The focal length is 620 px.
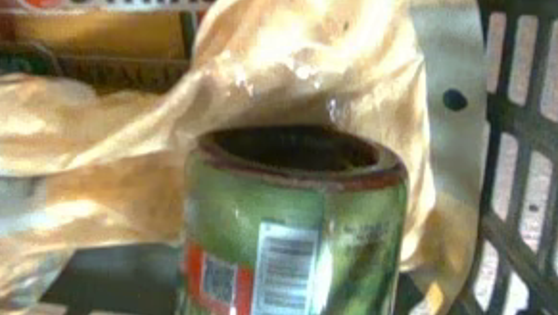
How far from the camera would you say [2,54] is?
21.0cm

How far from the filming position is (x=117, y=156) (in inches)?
7.56

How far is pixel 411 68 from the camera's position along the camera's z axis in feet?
0.663

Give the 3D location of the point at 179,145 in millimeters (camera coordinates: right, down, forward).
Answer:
(-32, -4, 195)

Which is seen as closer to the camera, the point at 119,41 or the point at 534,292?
the point at 534,292

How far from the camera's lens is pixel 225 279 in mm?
168

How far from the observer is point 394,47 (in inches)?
7.77

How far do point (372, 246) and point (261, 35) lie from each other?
0.068 metres

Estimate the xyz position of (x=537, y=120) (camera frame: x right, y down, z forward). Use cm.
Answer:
(7.2, -1.1, 18.0)

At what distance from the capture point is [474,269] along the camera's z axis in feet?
0.717

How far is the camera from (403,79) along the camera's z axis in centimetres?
20.3

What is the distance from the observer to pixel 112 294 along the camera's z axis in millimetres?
257

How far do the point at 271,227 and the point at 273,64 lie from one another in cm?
5.1

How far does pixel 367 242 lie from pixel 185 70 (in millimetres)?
85

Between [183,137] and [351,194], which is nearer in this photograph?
[351,194]

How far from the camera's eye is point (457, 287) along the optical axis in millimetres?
222

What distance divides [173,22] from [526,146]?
11.4 cm

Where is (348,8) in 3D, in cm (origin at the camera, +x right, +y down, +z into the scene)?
(2.0, -4.4, 18.5)

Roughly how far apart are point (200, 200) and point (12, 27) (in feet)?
0.310

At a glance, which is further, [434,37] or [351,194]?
[434,37]

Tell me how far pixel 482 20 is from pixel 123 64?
0.404 feet
